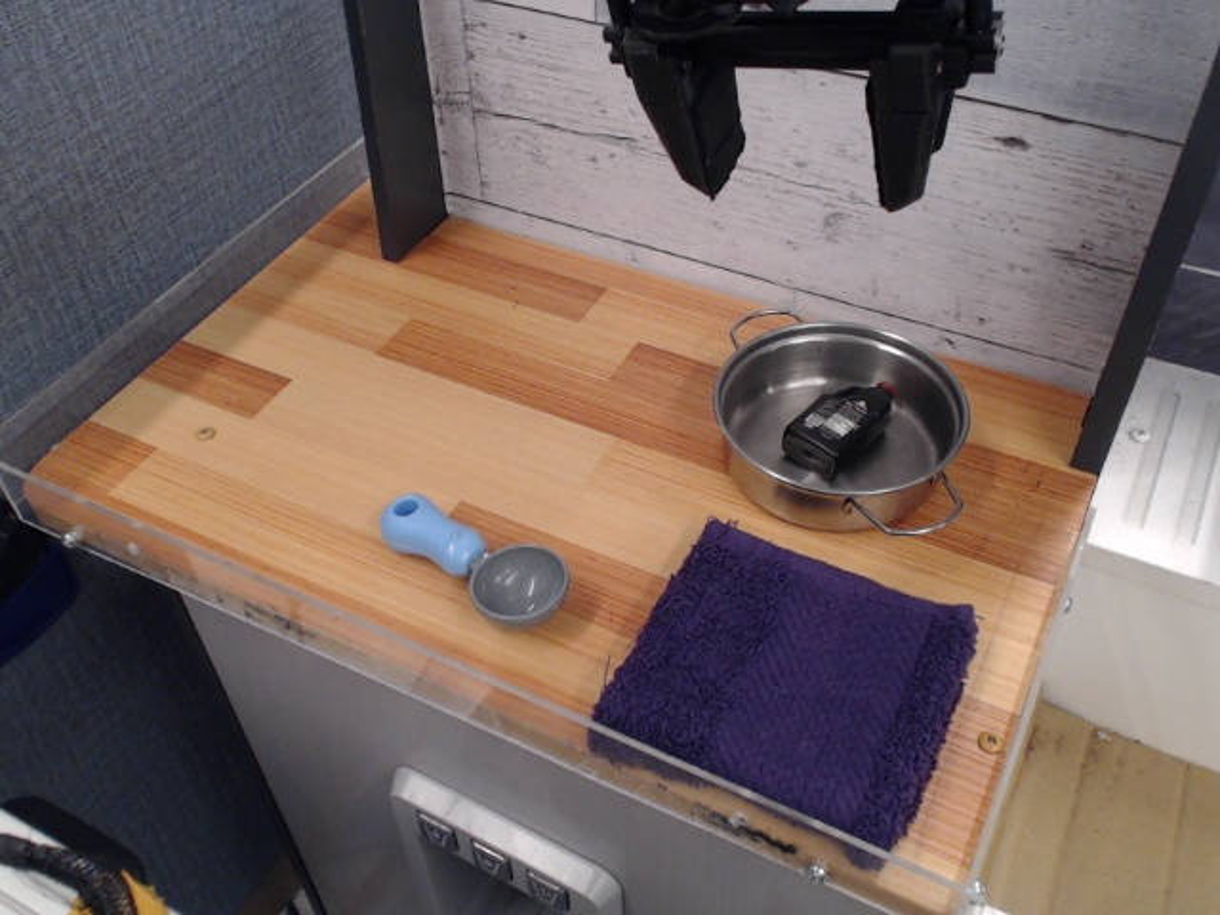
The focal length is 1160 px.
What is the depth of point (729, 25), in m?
0.297
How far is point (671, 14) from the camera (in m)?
0.299
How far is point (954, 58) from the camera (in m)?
0.273
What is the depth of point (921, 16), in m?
0.267
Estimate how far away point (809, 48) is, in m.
0.287
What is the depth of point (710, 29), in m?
0.298
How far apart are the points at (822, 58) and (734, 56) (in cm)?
2.3
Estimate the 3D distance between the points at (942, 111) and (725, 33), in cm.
6.1
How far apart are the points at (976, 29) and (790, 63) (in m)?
0.047
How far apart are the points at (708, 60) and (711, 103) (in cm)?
1.9
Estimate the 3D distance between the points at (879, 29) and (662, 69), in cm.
5.5
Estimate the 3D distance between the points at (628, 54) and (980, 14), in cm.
8.7
